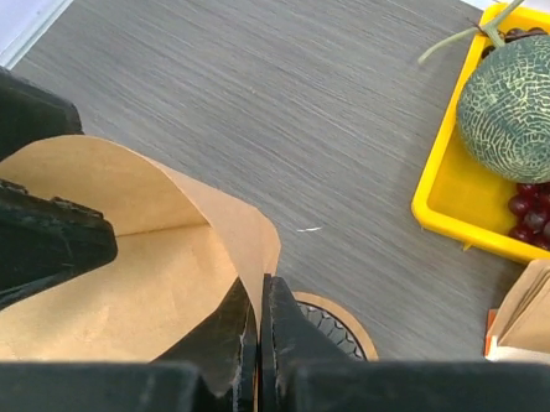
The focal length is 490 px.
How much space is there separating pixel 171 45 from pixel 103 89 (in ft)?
0.321

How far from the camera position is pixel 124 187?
133 mm

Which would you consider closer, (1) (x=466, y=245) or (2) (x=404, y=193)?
(1) (x=466, y=245)

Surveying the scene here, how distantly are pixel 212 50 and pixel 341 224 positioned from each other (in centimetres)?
26.4

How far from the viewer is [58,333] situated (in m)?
0.154

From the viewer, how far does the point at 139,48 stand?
1.955 feet

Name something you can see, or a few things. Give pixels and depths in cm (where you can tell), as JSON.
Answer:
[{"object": "dripper", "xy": [327, 324]}, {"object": "filter", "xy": [119, 290], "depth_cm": 15.5}]

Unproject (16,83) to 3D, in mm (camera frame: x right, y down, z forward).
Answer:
(-76, -36, 143)

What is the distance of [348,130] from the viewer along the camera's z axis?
533 mm

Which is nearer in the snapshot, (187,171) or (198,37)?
(187,171)

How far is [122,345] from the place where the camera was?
155 mm

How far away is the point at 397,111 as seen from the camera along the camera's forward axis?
1.755 ft

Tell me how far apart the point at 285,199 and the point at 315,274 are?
0.085 m

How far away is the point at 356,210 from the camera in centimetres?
50.2

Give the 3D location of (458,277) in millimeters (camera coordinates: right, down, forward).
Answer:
(179, 70, 470)

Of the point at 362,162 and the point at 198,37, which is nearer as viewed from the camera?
the point at 362,162

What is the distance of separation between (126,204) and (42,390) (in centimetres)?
11.0

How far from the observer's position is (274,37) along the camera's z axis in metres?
0.582
